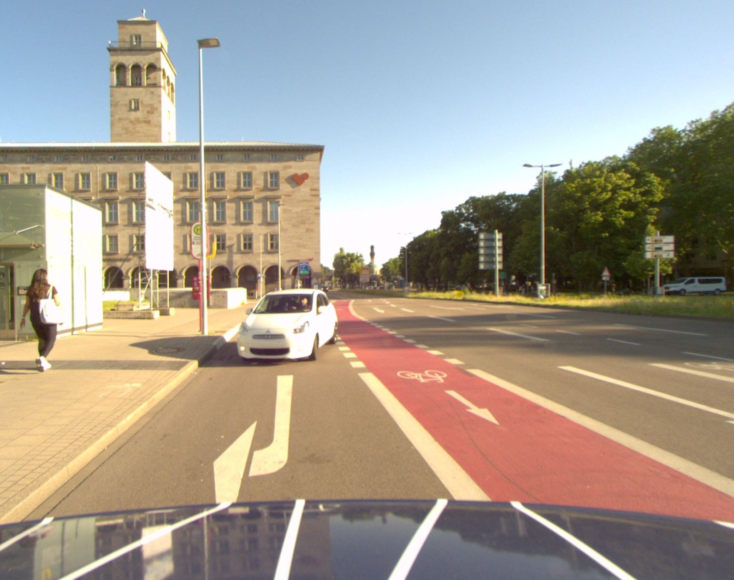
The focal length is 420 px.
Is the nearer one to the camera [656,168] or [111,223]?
[111,223]

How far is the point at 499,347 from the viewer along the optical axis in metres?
11.0

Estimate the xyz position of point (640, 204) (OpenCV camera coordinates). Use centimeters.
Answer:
(3234, -1049, 5735)

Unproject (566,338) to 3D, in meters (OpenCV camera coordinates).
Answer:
(5.28, 1.33, 12.56)

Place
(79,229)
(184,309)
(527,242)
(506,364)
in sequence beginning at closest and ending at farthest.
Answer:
(506,364), (79,229), (184,309), (527,242)

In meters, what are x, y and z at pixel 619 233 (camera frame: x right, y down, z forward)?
(31.95, -7.31, 60.97)

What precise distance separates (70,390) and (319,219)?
51062 millimetres

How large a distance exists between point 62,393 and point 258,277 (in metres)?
53.3

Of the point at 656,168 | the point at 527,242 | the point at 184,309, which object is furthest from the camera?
the point at 656,168

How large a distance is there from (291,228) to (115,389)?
50390mm

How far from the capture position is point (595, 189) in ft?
185

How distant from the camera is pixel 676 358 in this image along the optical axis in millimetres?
9585

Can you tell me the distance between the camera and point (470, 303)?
30636mm

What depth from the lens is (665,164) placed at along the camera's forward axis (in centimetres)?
6775

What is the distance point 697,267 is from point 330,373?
313ft

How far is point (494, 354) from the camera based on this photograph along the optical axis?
9981 mm

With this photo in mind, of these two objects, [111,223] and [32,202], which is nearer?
[32,202]

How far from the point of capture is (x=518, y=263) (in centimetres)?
5833

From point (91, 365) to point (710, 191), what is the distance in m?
71.3

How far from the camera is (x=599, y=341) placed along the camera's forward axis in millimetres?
11983

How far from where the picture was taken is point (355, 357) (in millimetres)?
9750

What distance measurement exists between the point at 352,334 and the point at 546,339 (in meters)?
5.56

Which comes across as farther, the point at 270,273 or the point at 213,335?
the point at 270,273
